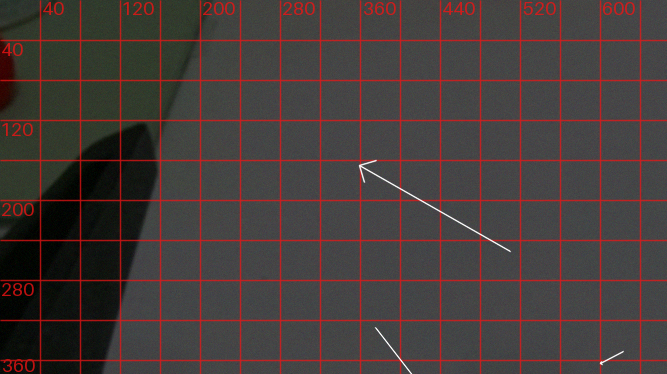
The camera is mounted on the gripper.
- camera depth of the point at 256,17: 36.9 cm
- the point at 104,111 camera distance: 31.6 cm
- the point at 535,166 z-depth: 28.0 cm
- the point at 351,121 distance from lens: 30.6 cm
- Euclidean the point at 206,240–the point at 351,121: 7.8 cm
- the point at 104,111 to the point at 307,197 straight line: 9.7 cm
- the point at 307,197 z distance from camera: 27.5 cm
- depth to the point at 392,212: 26.7 cm
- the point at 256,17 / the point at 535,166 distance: 15.8 cm
